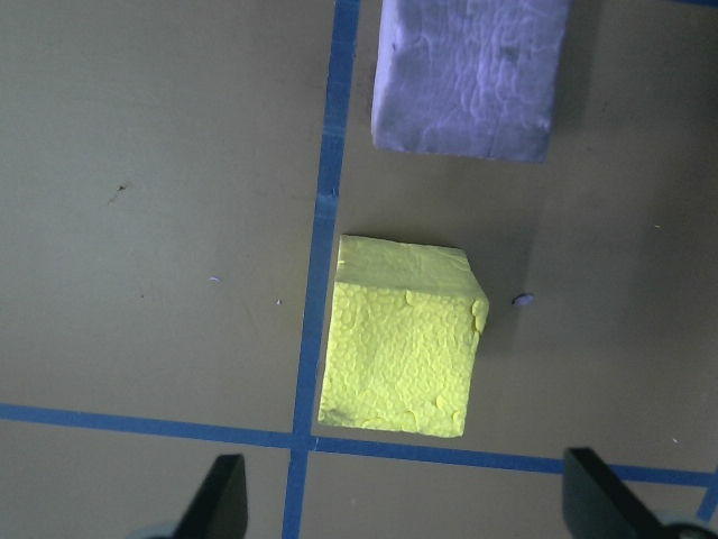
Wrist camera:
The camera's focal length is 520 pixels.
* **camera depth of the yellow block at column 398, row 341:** 192 mm
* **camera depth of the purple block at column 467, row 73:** 163 mm
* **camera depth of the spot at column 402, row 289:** 189 mm
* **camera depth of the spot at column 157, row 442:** 284 mm
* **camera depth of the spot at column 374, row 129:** 171 mm
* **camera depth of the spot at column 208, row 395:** 273 mm
